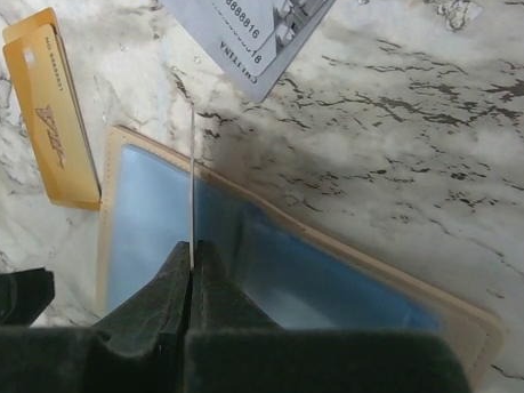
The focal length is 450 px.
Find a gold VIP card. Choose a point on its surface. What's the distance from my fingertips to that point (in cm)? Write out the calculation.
Where the fingertips would meet: at (197, 251), depth ≈ 14.9 cm
Gold VIP card: at (33, 49), depth ≈ 21.6 cm
Forward = object depth - fingertip depth = 21.6 - 14.9 = 6.7 cm
Right of the fingertips ≈ -8.2 cm
Down from the fingertips ≈ -8.9 cm
Total distance = sqrt(forward^2 + right^2 + down^2) = sqrt(6.7^2 + (-8.2)^2 + (-8.9)^2) = 13.8 cm
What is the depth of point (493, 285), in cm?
11.3
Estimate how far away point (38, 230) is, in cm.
28.7
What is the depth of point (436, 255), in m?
0.120
